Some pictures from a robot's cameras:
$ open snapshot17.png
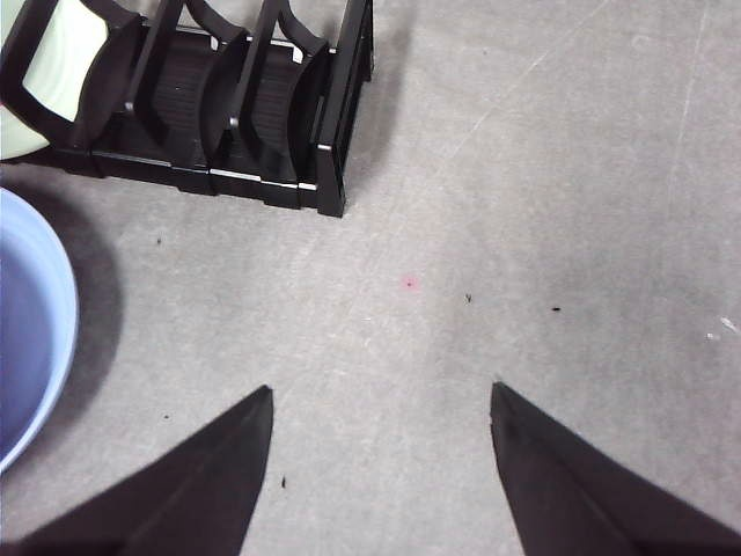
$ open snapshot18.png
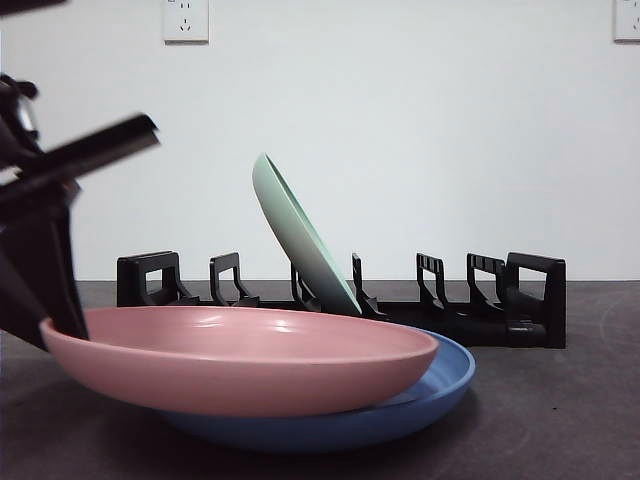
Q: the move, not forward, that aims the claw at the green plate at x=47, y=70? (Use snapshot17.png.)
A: Go 8.1 inches left and 2.9 inches up.
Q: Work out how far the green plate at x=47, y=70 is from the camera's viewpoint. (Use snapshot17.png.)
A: The green plate at x=47, y=70 sits about 12.7 inches away.
